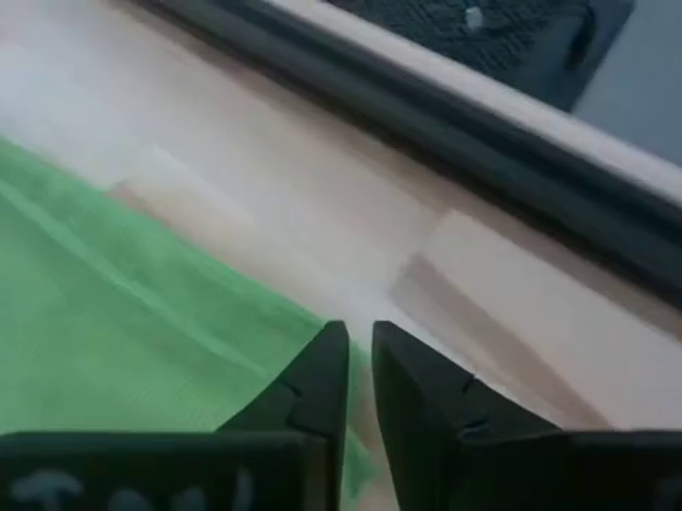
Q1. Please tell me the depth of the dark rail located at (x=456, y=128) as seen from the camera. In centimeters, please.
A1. 15.9

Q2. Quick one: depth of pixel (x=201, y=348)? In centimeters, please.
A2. 15.2

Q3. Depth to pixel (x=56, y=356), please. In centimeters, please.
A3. 15.8

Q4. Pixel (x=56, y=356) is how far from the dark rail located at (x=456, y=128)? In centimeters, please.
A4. 16.2

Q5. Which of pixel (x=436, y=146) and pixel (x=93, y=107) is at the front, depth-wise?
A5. pixel (x=436, y=146)

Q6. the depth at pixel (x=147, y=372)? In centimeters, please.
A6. 15.2

